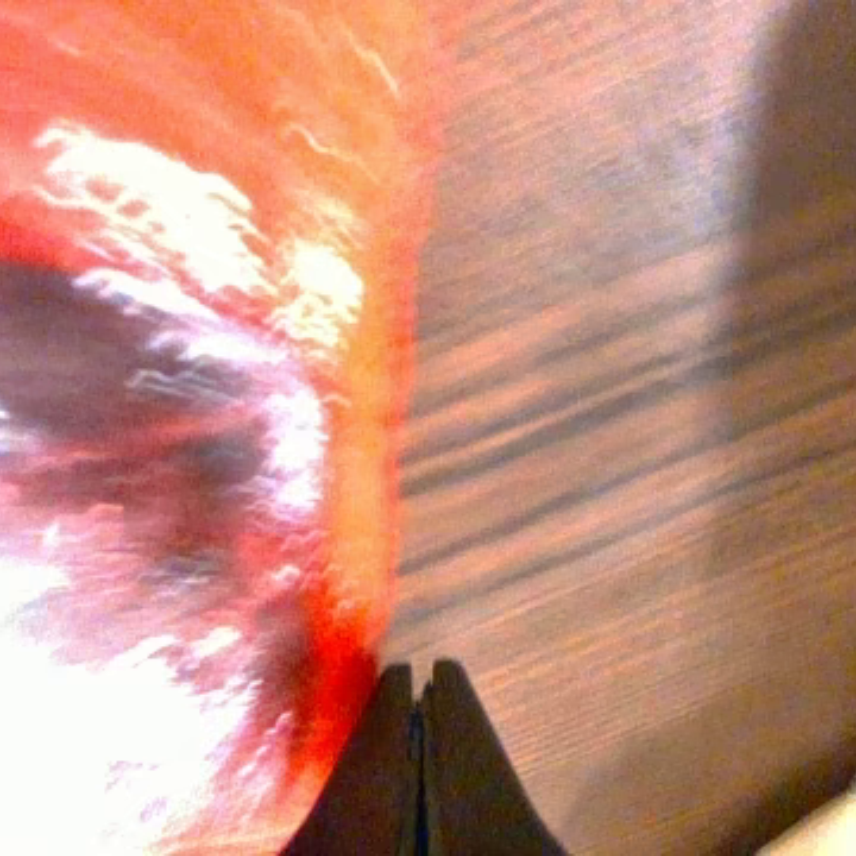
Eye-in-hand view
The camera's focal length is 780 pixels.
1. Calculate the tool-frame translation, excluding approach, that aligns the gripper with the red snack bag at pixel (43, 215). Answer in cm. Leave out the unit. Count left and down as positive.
[3.9, -5.7]
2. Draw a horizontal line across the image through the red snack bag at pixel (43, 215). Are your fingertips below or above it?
below
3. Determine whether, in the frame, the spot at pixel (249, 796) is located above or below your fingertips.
below
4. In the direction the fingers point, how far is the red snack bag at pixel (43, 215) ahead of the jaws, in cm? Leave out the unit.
1.0
